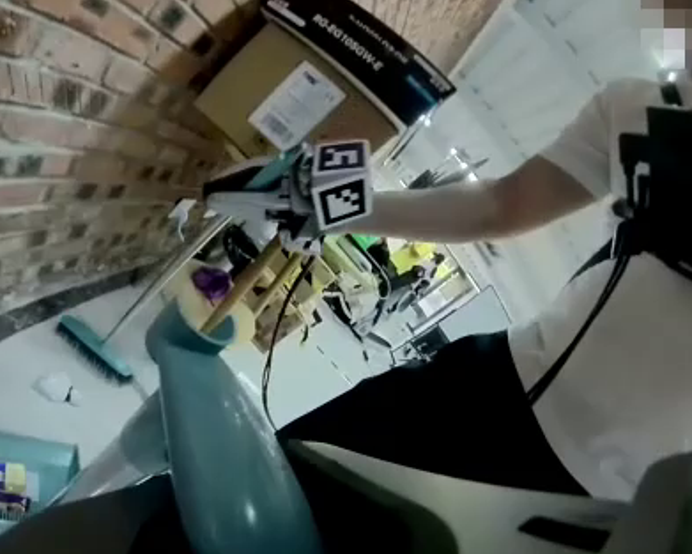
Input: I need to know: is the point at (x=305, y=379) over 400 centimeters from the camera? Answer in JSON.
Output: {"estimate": false}
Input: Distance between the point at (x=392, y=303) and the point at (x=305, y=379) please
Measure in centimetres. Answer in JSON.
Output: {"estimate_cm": 247}
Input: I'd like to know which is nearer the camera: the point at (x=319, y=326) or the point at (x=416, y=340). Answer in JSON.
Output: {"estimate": "point at (x=319, y=326)"}
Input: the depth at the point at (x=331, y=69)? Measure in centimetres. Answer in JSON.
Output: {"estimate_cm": 43}
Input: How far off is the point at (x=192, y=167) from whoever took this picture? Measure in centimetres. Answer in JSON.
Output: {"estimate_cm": 66}
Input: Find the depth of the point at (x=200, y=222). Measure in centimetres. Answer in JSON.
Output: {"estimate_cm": 98}
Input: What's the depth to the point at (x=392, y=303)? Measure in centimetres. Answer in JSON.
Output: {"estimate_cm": 396}
